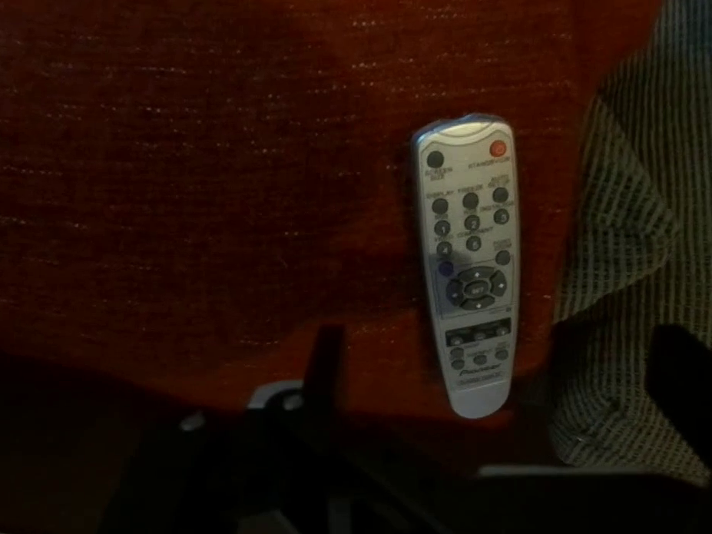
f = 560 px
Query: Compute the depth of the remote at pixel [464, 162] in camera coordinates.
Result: Approximately 24.5 centimeters.
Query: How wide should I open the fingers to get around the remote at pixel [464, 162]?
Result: About 4.6 centimeters across.
